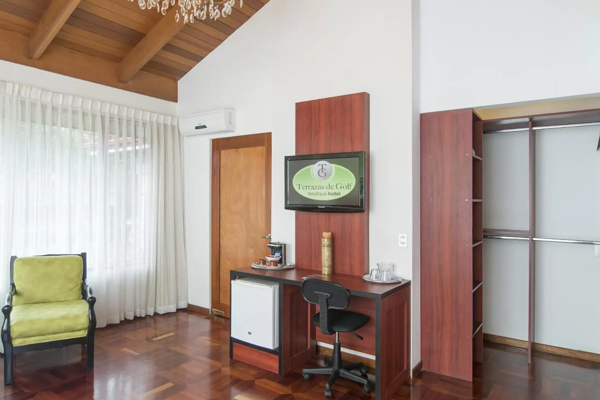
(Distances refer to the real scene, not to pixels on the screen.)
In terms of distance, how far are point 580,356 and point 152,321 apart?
450cm

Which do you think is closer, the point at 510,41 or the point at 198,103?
the point at 510,41

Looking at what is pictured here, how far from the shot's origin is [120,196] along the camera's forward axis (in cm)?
474

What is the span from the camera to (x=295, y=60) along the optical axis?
412 centimetres

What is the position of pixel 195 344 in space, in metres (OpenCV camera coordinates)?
(-1.07, 1.47, 4.15)

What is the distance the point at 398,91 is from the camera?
3485 mm

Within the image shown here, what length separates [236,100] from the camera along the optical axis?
4.93 metres

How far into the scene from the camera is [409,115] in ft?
11.2

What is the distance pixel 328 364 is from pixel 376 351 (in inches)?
33.3

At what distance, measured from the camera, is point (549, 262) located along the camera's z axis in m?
3.94

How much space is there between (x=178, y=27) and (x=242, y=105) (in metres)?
1.11

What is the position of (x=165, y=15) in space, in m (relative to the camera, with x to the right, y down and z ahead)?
(-1.48, -2.03, 4.39)

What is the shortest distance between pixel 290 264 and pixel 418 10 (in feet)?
8.77

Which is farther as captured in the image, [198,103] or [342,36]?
[198,103]

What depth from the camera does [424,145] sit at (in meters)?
3.56

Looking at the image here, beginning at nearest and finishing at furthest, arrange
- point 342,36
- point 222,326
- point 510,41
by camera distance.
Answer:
point 510,41 < point 342,36 < point 222,326

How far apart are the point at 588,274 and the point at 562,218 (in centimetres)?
54

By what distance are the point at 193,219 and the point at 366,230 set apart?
2661 millimetres

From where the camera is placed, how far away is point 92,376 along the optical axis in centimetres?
341

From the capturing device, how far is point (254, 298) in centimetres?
356

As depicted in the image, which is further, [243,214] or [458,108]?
[243,214]

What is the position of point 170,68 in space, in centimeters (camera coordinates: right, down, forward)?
(-169, -172, 521)

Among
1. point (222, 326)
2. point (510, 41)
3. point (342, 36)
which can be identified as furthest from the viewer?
point (222, 326)
